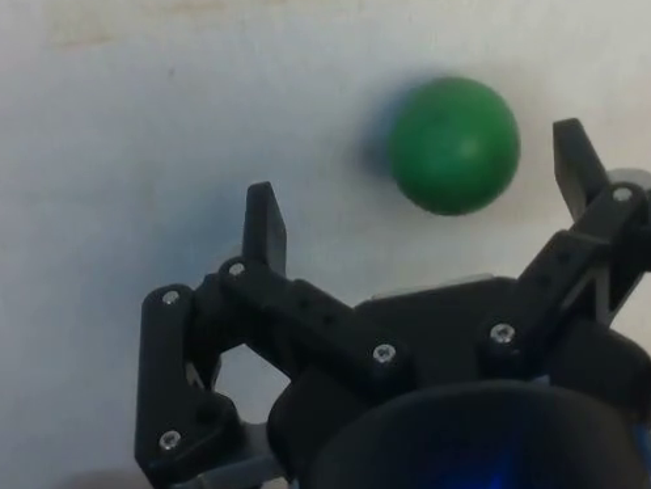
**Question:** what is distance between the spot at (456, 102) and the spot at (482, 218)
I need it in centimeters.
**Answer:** 6.5 cm

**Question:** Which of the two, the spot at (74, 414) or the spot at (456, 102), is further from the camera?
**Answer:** the spot at (74, 414)

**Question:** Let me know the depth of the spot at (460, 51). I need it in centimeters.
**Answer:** 25.9 cm

